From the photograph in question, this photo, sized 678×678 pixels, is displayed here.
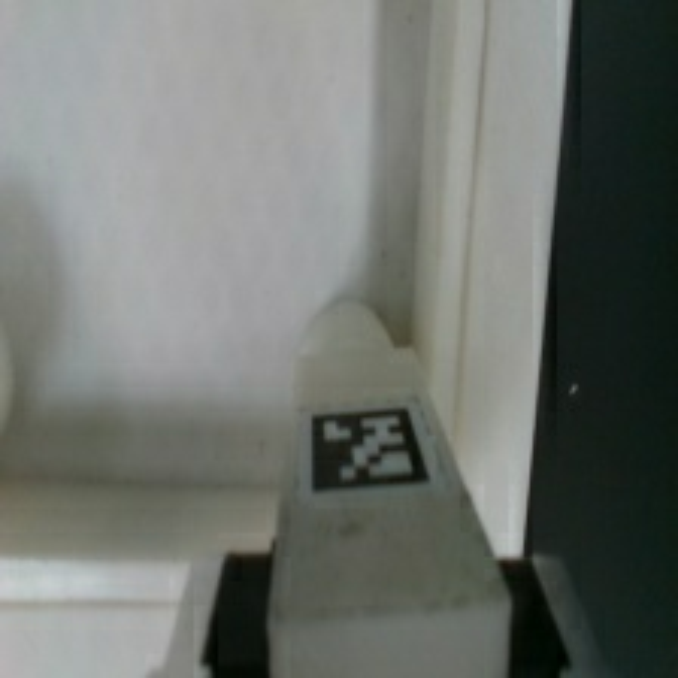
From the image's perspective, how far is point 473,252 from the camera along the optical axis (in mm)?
119

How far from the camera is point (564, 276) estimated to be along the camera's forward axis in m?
0.155

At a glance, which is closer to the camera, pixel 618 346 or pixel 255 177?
pixel 255 177

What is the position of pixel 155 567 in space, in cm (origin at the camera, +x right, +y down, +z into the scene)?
(-4.8, 3.4, 12.3)

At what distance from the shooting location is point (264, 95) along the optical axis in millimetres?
137

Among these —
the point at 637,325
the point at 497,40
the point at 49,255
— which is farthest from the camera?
the point at 637,325

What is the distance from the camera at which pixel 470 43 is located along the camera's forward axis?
0.114m

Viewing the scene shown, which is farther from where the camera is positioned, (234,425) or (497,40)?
(234,425)

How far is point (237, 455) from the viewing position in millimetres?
148

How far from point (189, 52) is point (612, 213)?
133 millimetres

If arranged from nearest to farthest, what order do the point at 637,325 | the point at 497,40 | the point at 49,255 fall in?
1. the point at 497,40
2. the point at 49,255
3. the point at 637,325

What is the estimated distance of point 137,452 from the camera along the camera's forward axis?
0.145 m

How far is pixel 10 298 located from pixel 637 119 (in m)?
0.191

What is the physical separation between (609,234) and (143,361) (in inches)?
5.81

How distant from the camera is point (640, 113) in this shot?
15.0 cm

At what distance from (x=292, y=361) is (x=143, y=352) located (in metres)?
0.044

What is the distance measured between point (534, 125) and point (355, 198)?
0.051 m

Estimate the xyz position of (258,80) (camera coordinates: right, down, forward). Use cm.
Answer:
(-2.4, -4.1, 13.6)

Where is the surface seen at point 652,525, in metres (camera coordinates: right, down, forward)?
(0.110, 0.039, 0.171)

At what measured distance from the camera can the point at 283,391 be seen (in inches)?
5.79

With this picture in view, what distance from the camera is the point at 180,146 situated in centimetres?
13.6

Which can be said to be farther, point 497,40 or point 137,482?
point 137,482

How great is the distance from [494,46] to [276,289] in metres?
0.071
